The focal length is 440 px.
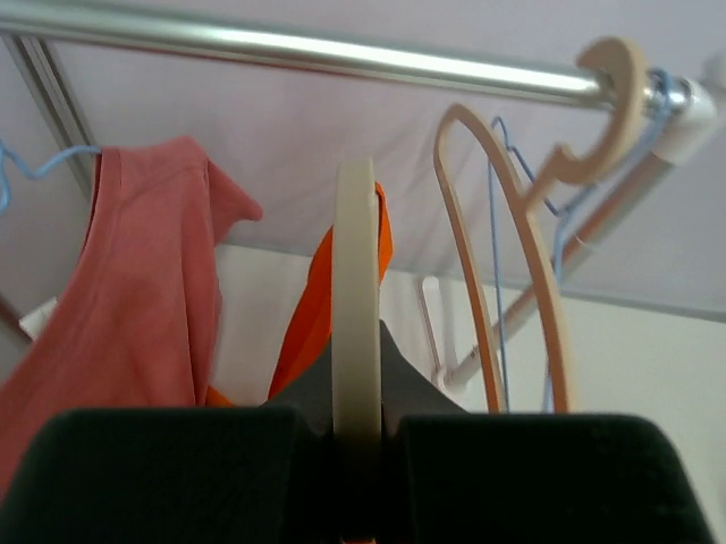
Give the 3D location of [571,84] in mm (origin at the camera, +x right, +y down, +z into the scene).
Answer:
(105, -99, 226)

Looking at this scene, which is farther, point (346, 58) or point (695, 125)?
point (695, 125)

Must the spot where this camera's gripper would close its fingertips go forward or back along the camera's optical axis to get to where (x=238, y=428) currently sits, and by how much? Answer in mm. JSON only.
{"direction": "back", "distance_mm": 116}

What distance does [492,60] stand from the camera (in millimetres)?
220

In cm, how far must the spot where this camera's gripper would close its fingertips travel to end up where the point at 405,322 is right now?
57.8

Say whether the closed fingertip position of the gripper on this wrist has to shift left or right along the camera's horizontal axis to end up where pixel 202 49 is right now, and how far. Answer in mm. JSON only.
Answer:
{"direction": "left", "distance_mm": 72}

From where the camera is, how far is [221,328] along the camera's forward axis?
66.3cm

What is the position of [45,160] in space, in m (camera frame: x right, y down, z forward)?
(-0.398, -0.143, 0.544)

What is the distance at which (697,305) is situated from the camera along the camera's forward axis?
2.747ft

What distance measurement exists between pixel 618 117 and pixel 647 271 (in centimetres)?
64.0

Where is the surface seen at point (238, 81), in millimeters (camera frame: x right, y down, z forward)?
(-147, -223, 504)

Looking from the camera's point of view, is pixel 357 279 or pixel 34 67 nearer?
pixel 357 279

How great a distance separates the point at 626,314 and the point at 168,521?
0.925 metres

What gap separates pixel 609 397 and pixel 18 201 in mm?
867

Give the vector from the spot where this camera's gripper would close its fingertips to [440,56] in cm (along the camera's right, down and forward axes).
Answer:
(3.8, -12.5, 6.6)

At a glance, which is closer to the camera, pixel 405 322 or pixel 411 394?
pixel 411 394

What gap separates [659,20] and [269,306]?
59.4 cm

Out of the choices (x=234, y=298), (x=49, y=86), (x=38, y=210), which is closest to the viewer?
(x=49, y=86)

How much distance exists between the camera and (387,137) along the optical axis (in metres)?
0.558

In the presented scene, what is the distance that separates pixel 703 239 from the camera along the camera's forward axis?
68.4 centimetres

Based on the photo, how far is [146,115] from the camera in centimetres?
55.0

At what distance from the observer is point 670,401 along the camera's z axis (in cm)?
72.3

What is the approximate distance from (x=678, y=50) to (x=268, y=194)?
1.704 ft

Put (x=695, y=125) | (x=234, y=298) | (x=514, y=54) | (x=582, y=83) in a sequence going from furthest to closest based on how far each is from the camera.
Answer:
(x=234, y=298) → (x=514, y=54) → (x=695, y=125) → (x=582, y=83)

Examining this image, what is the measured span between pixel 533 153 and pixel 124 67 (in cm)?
50.1

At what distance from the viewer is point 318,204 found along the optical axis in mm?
666

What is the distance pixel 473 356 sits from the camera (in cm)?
56.1
